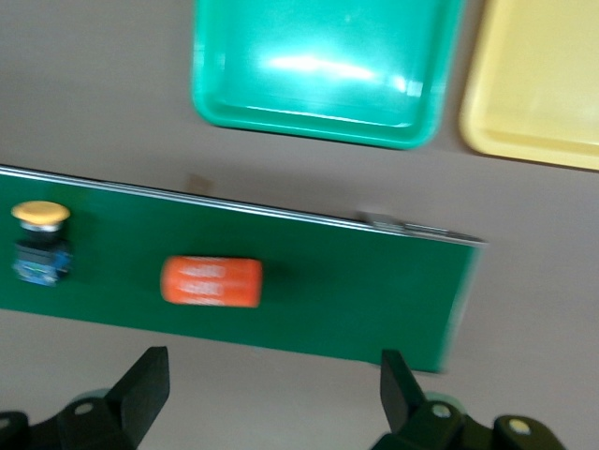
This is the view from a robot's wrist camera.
Question: Suppose the orange cylinder located at x=194, y=280 stays put and the yellow button located at x=38, y=213 is blown toward it. Would the yellow button located at x=38, y=213 drift to the right in the photo?
a. no b. yes
Answer: b

Question: A card covers exactly one half of the image, left or right. Which half must it be if the orange cylinder located at x=194, y=280 is hidden?
a. left b. right
Answer: a

